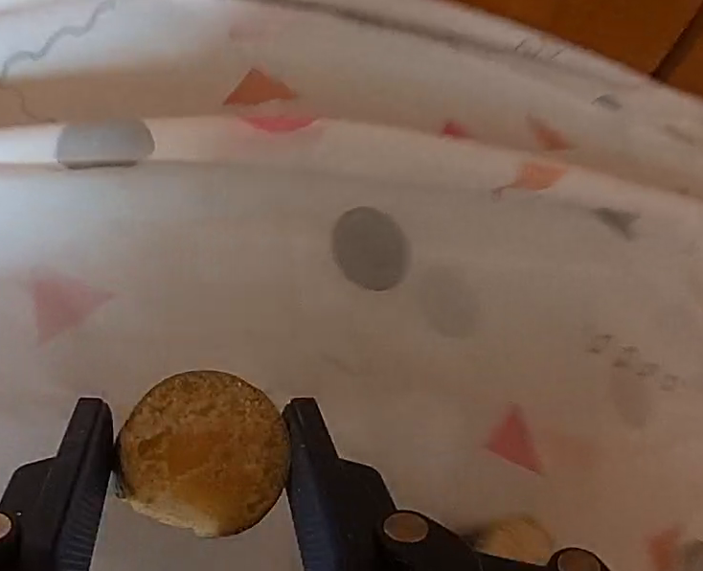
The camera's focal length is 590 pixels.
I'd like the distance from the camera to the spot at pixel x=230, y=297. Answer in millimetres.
The spot at pixel x=230, y=297 sits about 181 millimetres away.
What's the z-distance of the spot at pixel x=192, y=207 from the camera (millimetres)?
Around 181 millimetres.
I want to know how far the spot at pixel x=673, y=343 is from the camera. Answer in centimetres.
26.6 centimetres.
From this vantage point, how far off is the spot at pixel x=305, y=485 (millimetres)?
Roughly 95 millimetres from the viewpoint.
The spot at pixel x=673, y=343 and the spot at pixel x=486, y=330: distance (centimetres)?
12.4 centimetres or so.
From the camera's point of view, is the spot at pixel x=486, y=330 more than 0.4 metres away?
no
